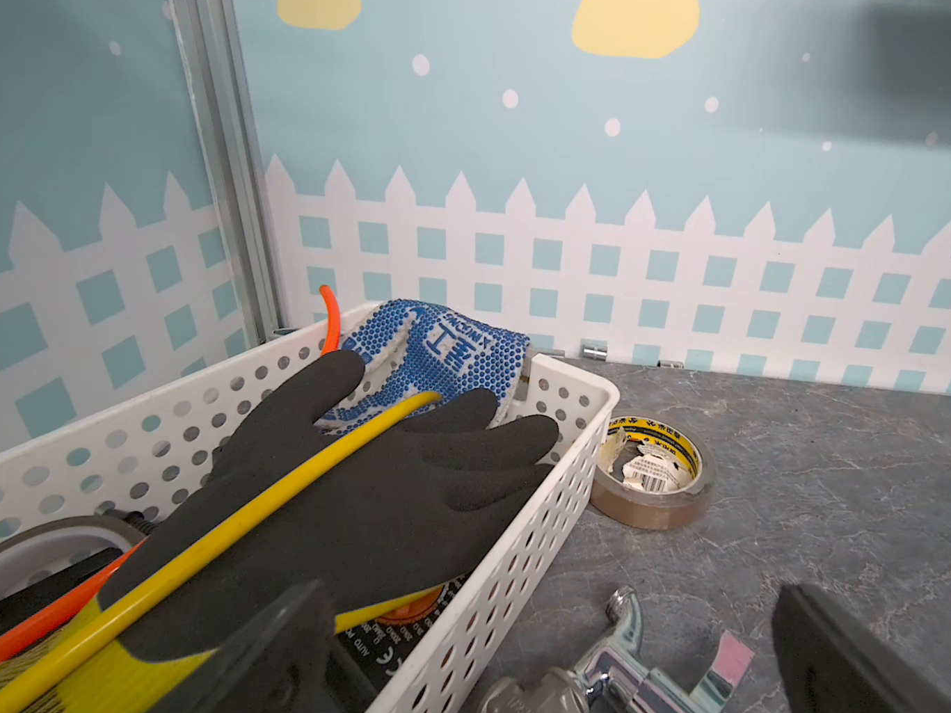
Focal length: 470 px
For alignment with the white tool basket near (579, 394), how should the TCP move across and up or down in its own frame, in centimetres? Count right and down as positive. (2.3, 6.7)
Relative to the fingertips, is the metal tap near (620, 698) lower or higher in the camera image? lower
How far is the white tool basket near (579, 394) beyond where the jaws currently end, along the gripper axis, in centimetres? 18.7
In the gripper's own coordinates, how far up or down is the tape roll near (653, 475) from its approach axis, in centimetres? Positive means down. 13.3
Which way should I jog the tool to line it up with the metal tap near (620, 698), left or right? right
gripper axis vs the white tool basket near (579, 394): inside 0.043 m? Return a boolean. false
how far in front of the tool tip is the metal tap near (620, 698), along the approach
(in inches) 2.0
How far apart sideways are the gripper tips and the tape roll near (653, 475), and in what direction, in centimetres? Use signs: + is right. 7.8
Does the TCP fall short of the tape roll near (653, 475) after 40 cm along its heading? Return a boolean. false
